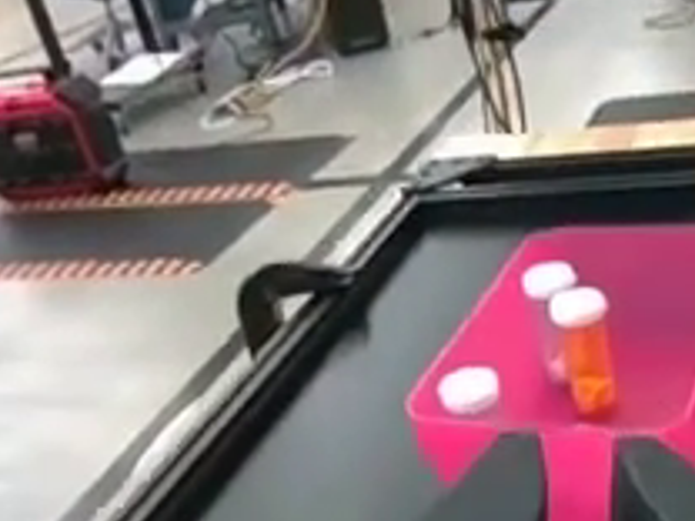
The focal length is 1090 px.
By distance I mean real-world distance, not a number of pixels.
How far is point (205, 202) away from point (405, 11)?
5.992 feet

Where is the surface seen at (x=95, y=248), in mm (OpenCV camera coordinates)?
(-758, -34, 3435)

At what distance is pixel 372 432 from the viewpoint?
0.59m

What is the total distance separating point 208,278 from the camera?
3.02 m

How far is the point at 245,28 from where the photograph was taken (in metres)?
4.99

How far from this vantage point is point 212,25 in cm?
478.5

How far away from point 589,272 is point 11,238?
11.025ft

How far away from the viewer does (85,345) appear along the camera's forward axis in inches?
111.73

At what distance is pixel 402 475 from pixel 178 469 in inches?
4.82

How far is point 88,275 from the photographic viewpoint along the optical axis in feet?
10.68

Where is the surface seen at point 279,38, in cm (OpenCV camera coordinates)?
(-28.8, -98.8, 492.6)

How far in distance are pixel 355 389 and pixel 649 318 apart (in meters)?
0.18

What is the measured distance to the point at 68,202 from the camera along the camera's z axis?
389.8cm

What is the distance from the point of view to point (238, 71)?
482.6 cm

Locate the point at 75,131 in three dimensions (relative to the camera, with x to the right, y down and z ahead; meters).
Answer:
(-0.911, -0.436, 3.837)

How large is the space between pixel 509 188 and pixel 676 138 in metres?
0.14

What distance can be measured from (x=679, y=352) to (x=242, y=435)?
0.25m

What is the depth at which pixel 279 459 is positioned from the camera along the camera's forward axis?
594 mm
